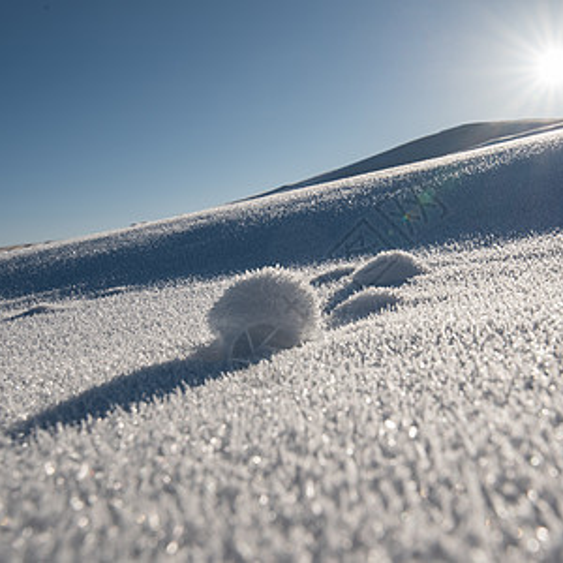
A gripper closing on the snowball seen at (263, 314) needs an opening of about 9.0 centimeters.
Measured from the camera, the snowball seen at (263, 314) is 45.5 centimeters away.
